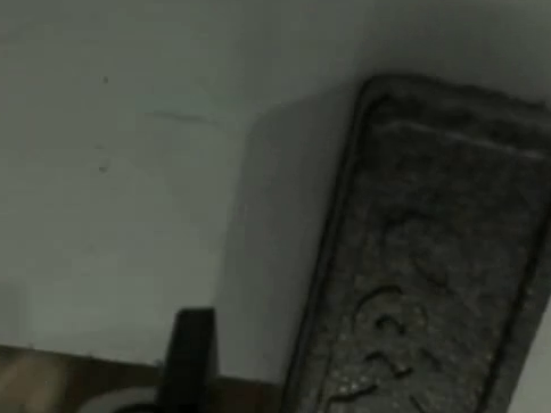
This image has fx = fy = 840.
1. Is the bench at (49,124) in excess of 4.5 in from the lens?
yes
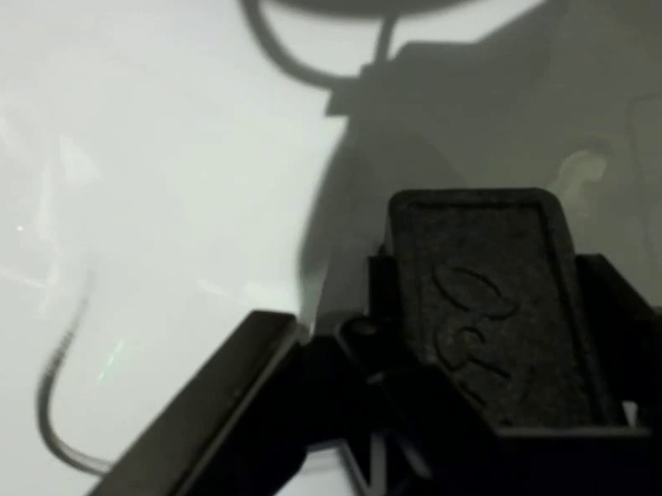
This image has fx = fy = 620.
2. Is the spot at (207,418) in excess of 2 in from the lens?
yes
